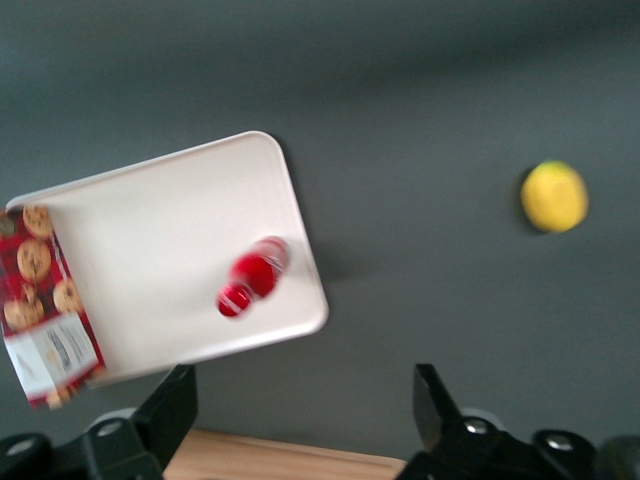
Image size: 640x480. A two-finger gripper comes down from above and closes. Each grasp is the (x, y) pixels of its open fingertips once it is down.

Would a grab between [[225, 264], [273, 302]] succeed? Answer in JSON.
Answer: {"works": true}

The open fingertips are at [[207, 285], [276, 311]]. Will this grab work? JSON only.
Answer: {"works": true}

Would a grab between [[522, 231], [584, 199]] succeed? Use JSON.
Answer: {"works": true}

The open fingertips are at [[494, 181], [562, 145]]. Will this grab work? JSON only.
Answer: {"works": false, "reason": "slips"}

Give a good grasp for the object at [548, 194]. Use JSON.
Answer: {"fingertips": [[511, 215], [578, 179]]}

